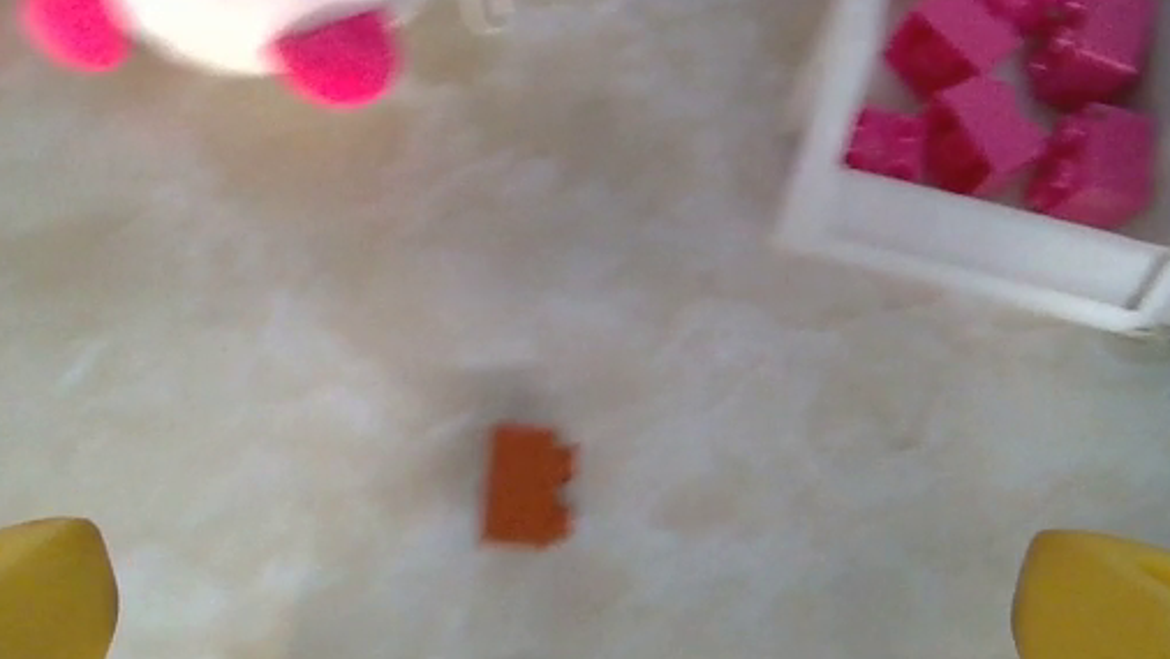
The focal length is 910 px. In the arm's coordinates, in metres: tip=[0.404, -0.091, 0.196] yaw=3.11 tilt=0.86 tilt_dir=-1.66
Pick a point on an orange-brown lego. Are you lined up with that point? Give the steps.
Orange-brown lego: pixel (532, 465)
Going straight down, the gripper lands at: (521, 605)
Offset right in the picture ≈ 0.001 m
Offset up in the picture ≈ 0.034 m
Picture right, in the arm's axes = (cos(yaw), sin(yaw)) = (cos(3.11), sin(3.11)) = (-1.000, 0.032)
Picture up, in the arm's axes = (-sin(yaw), cos(yaw)) = (-0.032, -1.000)
Move = offset right × picture right + offset up × picture up = 0.001 × (-1.000, 0.032) + 0.034 × (-0.032, -1.000) = (-0.002, -0.034) m
Goal = tip + move = (0.404, -0.091) + (-0.002, -0.034) = (0.402, -0.125) m
Length of the move = √((-0.002)² + (-0.034)²) = 0.034 m
Lined up (within 0.02 m)? 0.034 ≥ 0.02, so no
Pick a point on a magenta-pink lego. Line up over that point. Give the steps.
Magenta-pink lego: pixel (1092, 181)
Going straight down, the gripper lands at: (521, 605)
Offset right in the picture ≈ 0.170 m
Offset up in the picture ≈ 0.118 m
Picture right, in the arm's axes = (cos(yaw), sin(yaw)) = (cos(3.11), sin(3.11)) = (-1.000, 0.032)
Picture up, in the arm's axes = (-sin(yaw), cos(yaw)) = (-0.032, -1.000)
Move = offset right × picture right + offset up × picture up = 0.170 × (-1.000, 0.032) + 0.118 × (-0.032, -1.000) = (-0.174, -0.113) m
Goal = tip + move = (0.404, -0.091) + (-0.174, -0.113) = (0.230, -0.204) m
Length of the move = √((-0.174)² + (-0.113)²) = 0.207 m
Lined up before the move (within 0.02 m)? 0.207 ≥ 0.02, so no
